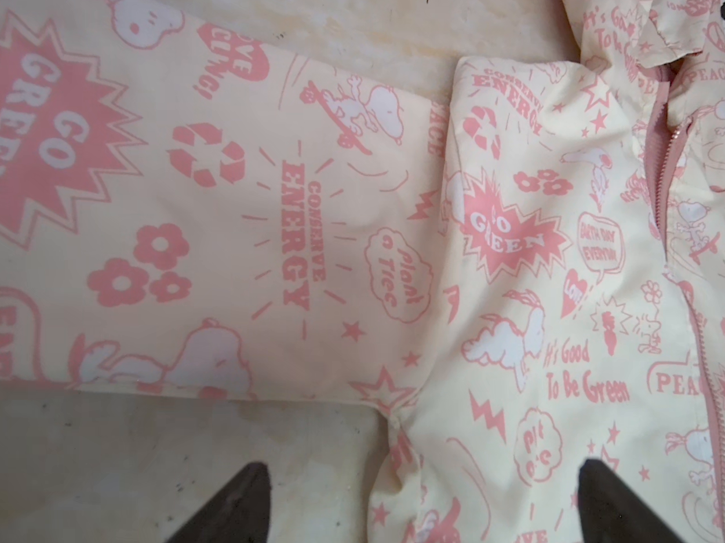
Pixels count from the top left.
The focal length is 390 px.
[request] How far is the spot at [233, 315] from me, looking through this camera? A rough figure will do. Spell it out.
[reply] one hundred fifty-eight millimetres
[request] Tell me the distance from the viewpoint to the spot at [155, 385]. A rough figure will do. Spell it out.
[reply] one hundred forty-nine millimetres
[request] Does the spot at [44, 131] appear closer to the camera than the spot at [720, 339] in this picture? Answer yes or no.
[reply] yes
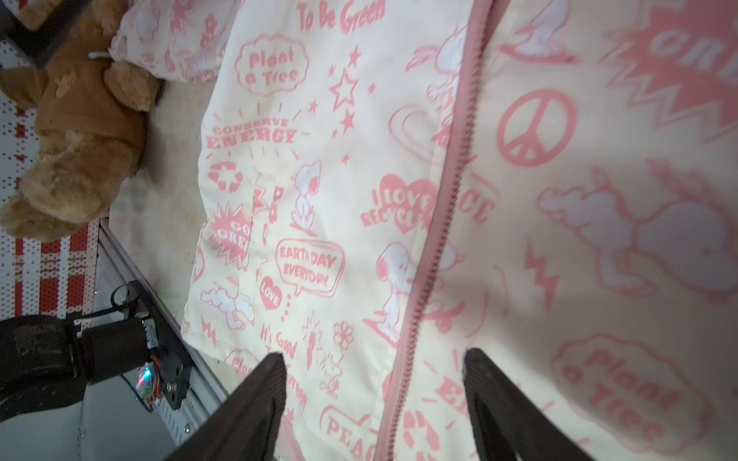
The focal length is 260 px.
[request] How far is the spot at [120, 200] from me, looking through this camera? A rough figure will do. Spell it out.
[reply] four hundred fifty-six millimetres
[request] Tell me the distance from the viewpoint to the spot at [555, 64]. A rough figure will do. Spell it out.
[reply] one hundred eight millimetres
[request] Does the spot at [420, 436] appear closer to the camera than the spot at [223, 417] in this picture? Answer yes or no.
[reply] no
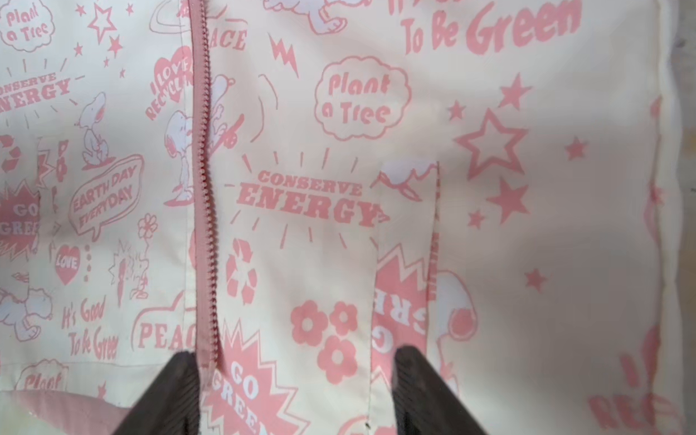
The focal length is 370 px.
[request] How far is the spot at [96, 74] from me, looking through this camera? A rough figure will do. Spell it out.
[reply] two hundred twenty-seven millimetres
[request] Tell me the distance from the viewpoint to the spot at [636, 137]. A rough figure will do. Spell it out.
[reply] one hundred thirty-one millimetres
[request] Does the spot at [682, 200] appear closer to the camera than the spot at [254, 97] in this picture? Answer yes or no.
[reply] yes
